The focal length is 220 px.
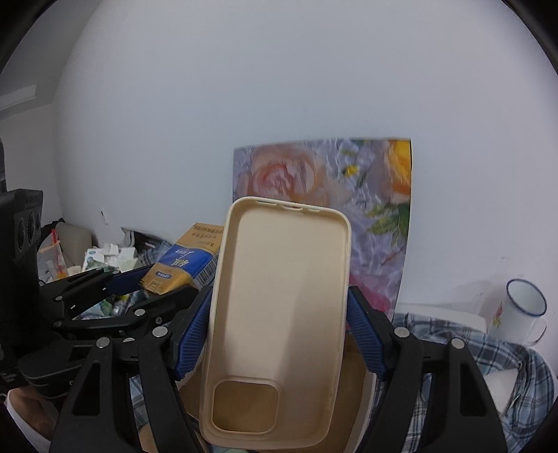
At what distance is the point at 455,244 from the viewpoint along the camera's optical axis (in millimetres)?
272

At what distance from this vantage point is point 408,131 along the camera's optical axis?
250 millimetres

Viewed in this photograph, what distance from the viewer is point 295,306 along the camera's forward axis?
0.11 m

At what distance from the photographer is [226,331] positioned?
3.89 inches

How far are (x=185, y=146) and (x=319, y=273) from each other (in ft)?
1.47

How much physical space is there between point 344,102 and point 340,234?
260mm

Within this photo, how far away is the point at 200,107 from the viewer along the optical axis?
1.245ft

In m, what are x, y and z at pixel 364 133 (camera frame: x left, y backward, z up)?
(-0.129, -0.279, 0.149)

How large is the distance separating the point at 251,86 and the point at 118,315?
1.707 feet

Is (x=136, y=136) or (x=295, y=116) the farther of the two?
(x=136, y=136)

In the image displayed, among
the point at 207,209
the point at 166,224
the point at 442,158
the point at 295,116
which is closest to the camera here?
the point at 442,158

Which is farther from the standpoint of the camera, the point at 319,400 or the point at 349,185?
the point at 349,185

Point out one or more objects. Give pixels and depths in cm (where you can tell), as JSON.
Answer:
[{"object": "white enamel mug", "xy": [520, 310]}, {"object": "cream phone case", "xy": [279, 314], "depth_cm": 10.5}]

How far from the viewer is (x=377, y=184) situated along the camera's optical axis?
0.876 feet

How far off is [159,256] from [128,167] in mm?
352

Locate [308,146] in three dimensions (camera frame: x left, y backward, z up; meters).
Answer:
(-0.045, -0.306, 0.132)

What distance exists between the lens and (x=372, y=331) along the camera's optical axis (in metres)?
0.08

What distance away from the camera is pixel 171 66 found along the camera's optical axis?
0.37m
